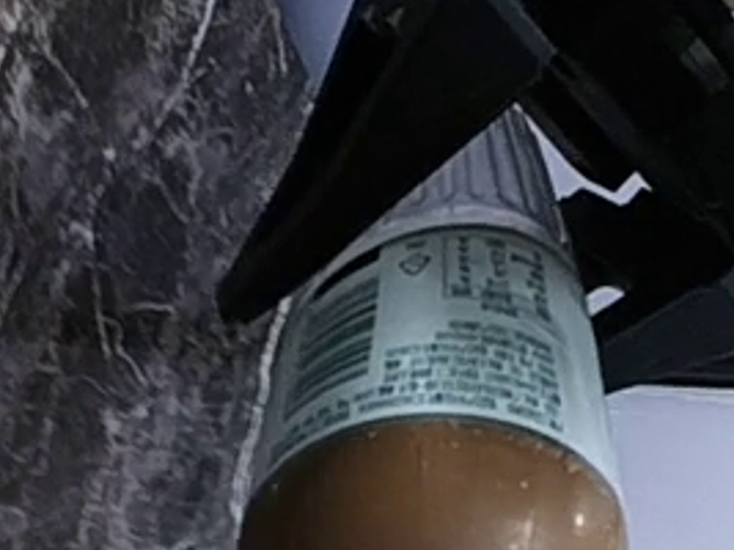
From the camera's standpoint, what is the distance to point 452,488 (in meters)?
0.103

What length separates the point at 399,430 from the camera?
0.108 metres

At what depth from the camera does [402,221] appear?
148 mm

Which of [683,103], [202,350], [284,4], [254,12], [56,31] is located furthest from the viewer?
[284,4]

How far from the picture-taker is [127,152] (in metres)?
0.462

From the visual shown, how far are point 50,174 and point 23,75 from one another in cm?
4.7

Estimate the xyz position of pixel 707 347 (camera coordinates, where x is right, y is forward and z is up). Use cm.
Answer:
(6.4, 16.8, -1.4)

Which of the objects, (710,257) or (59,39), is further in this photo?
(59,39)

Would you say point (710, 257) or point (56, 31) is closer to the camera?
point (710, 257)

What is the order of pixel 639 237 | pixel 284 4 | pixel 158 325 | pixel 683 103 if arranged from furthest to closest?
pixel 284 4, pixel 158 325, pixel 639 237, pixel 683 103

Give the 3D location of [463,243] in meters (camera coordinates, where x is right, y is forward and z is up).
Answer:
(0.014, 0.138, 0.005)

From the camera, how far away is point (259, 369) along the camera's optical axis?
0.585m

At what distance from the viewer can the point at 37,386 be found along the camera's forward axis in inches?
16.03

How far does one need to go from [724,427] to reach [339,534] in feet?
2.649

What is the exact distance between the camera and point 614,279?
175 mm

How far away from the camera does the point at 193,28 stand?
50.8 centimetres

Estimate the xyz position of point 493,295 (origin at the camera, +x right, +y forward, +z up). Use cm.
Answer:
(1.7, 12.8, -0.3)

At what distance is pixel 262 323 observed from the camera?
1.938ft

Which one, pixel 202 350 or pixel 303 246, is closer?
pixel 303 246

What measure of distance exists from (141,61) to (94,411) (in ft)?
0.581

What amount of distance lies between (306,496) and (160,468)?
15.98 inches

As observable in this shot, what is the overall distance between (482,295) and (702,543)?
73.7 cm
